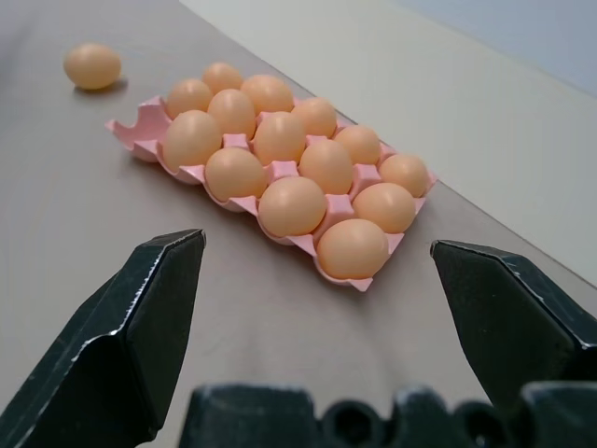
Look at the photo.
- what is distance between pixel (130, 183) and the carton located at (139, 126)
In mm, please.
- About 51 millimetres apart.
- Answer this for the image: pixel (483, 364) closer to the camera than the carton located at (139, 126)? (yes/no)
- Yes.
- Pixel (168, 357) is it farther from camera than pixel (336, 240)? (yes/no)
- No.
- How far from the camera would you say pixel (556, 323) is? In mm, please.
- 60 millimetres, roughly.
- When you look at this photo, can you tell me which of the two, pixel (271, 270) or pixel (259, 61), is positioned farther away from the camera that took it?
- The farther one is pixel (259, 61).
- Need depth of pixel (130, 183) from the camera. In mm, please.
- 285 millimetres from the camera.
- What is the Euclidean distance between pixel (168, 357) and pixel (336, 240)? In mm, please.
- Best guess: 163 millimetres.
